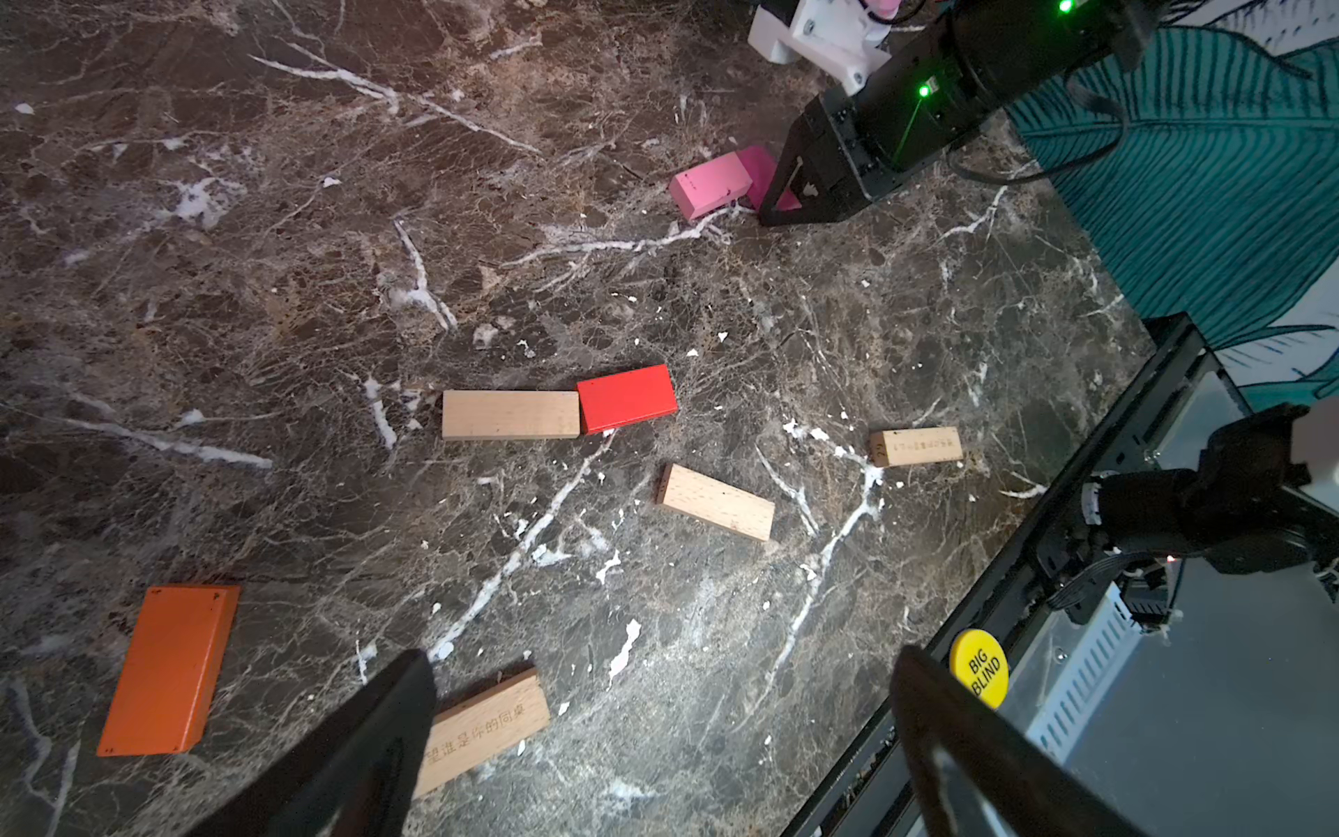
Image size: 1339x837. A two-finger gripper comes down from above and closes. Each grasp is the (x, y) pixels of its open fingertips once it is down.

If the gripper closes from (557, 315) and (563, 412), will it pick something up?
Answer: No

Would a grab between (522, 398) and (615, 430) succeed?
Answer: No

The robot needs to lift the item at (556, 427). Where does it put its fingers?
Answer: [[559, 373], [573, 458]]

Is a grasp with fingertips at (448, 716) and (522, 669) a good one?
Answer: No

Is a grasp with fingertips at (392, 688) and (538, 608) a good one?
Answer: No

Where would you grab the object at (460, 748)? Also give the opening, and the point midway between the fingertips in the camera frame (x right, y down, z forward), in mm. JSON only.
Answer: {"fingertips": [[471, 671], [500, 771]], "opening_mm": 48, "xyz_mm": [-88, 151, 240]}

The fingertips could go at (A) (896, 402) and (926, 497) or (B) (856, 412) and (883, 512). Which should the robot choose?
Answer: A

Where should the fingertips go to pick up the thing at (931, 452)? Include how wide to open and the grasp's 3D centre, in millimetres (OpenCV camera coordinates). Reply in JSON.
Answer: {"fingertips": [[907, 418], [919, 478]], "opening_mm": 45, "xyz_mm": [202, 30, 370]}

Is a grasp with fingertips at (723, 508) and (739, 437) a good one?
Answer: No

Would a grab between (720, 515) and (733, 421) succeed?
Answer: No

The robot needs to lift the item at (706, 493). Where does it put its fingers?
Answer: [[704, 543], [721, 469]]

